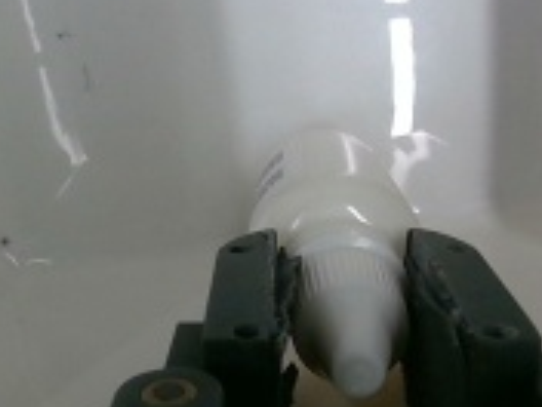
From the lens, pixel [518, 57] is about 17 cm away.
Measured from the camera, pixel [164, 69] is 16 cm away.
The vector from pixel [463, 35] to pixel [164, 69] has a length of 7 cm.
The real-world distance between pixel [78, 115] and pixel [331, 10] is approximately 7 cm.
